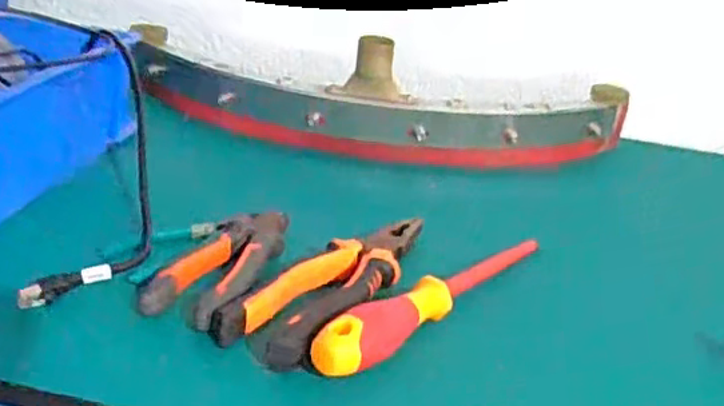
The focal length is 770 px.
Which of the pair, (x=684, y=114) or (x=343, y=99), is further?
(x=684, y=114)

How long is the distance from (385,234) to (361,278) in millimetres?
75

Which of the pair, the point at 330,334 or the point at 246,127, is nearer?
the point at 330,334

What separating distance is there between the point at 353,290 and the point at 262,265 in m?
0.064

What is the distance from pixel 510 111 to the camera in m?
0.737

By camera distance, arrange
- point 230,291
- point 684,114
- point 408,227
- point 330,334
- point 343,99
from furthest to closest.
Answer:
point 684,114 > point 343,99 > point 408,227 > point 230,291 > point 330,334

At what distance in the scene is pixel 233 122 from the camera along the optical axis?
0.758m

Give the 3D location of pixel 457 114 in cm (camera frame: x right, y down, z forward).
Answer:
(9.1, -8.5, 73.1)

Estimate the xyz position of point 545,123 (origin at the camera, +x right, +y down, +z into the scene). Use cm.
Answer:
(18.1, -7.8, 75.5)

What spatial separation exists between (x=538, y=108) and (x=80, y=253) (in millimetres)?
444

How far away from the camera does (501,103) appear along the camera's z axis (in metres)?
0.741

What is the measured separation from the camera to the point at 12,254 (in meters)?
0.521

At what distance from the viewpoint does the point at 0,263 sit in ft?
1.655

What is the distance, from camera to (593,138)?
787 millimetres

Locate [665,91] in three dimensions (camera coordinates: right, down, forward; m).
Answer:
(0.386, -0.142, 0.974)

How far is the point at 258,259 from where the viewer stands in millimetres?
509

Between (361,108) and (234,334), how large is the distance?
339 mm

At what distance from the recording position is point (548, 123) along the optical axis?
755 mm

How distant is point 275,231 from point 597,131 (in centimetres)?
39.2

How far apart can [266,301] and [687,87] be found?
72.5 cm

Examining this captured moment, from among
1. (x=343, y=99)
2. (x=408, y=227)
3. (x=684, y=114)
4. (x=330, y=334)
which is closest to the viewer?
(x=330, y=334)

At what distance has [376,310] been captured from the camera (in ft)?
1.520

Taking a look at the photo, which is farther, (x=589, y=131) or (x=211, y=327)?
(x=589, y=131)
